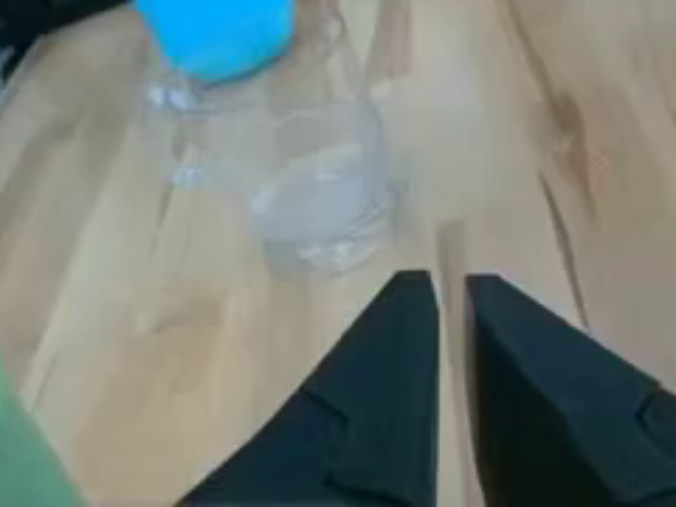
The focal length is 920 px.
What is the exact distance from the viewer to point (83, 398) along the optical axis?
0.367 metres

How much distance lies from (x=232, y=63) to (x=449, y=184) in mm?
201

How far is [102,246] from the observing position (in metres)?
0.450

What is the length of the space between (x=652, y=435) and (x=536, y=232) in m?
0.270

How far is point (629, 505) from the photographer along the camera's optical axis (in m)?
0.063

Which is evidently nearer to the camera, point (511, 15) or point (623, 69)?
point (623, 69)

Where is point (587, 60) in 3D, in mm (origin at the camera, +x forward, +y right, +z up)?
(408, 114, 88)

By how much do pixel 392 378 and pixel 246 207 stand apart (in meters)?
0.354

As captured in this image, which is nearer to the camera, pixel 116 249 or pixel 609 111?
pixel 609 111

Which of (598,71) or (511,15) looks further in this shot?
(511,15)

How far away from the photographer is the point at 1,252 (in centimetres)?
48.9

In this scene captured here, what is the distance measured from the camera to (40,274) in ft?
1.490

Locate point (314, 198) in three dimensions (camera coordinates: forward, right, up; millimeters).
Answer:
(409, -10, 25)

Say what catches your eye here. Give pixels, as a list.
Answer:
- glass cup [302,173]

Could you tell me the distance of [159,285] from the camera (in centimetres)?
40.4

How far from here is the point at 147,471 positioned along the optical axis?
322 millimetres

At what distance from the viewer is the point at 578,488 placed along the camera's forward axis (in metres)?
0.072

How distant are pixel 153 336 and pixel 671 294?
203mm
